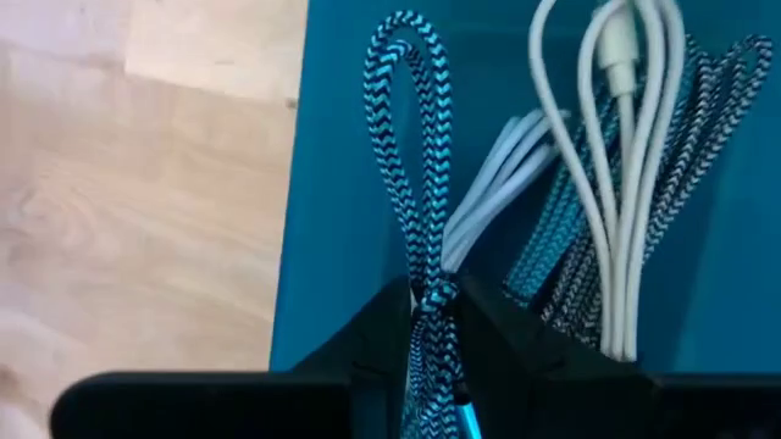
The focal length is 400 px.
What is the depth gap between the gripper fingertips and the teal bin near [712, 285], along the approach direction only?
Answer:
1.5cm
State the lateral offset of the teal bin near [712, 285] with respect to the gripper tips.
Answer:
right by 9.3cm
